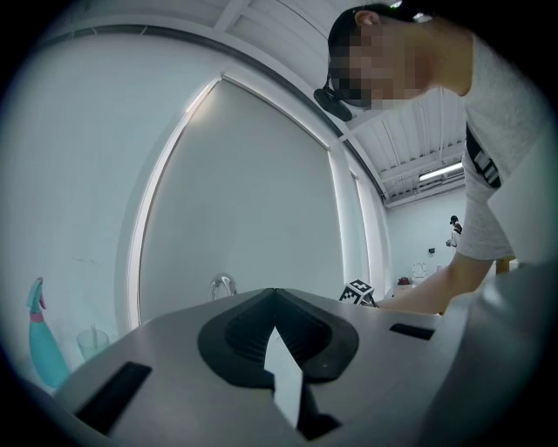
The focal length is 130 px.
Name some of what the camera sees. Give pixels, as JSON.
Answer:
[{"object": "tap", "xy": [220, 280]}]

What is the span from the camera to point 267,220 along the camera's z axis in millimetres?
742

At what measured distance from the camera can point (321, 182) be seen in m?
1.287

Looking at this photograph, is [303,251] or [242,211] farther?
[303,251]

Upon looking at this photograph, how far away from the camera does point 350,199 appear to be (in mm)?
1381

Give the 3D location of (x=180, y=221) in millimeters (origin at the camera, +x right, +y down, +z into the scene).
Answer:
(-397, -8, 460)

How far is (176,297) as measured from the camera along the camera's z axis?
384mm

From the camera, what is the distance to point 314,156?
134.8 centimetres

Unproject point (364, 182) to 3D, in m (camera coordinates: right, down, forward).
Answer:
(1.637, -0.763, 2.162)

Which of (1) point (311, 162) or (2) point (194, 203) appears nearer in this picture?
(2) point (194, 203)

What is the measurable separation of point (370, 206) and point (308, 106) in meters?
1.839

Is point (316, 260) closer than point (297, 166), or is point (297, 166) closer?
point (316, 260)

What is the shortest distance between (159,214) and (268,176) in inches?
25.14

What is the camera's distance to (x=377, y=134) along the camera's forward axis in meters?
1.592

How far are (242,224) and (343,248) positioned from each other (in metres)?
1.110

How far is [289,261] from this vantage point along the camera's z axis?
77.8 centimetres

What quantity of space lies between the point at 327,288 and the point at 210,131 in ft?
4.503

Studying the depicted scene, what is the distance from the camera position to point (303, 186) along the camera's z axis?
106.0 centimetres
